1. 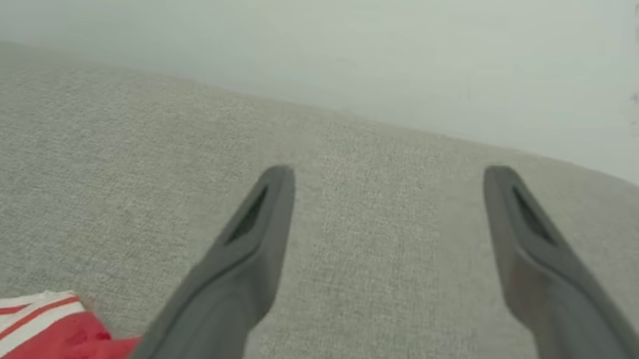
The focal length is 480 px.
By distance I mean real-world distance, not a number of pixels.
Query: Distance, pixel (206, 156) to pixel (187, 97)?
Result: 9.8 centimetres.
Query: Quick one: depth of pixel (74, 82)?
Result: 40.7 centimetres.
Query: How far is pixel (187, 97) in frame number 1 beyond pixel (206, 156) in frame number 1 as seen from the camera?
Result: 7.5 centimetres.
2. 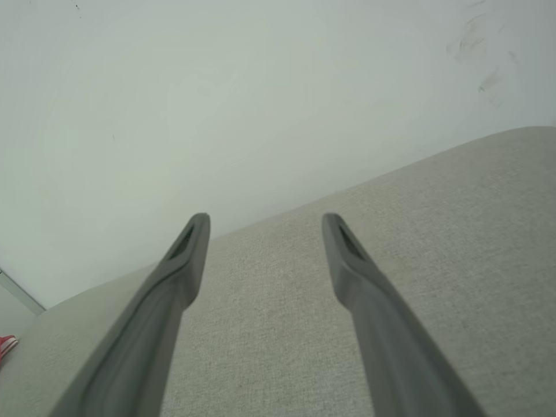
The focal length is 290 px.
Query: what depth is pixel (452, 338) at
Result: 21.2 centimetres.
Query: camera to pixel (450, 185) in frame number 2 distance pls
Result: 36.5 centimetres.
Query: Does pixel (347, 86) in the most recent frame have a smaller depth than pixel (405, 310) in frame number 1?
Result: No.
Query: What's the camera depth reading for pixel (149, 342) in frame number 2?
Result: 6.2 centimetres.
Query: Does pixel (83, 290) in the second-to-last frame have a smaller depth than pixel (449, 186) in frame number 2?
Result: Yes.
